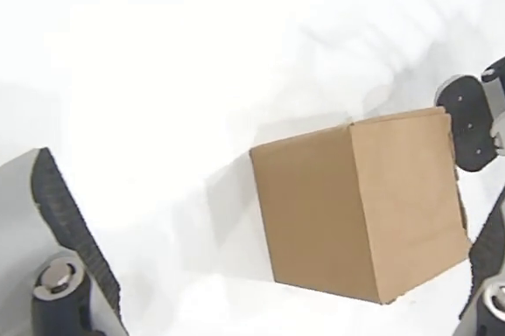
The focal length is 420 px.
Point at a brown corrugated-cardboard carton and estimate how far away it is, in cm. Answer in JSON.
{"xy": [360, 205], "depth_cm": 18.3}
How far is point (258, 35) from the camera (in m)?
0.258
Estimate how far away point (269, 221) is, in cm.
24.0
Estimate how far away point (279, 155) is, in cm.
22.2
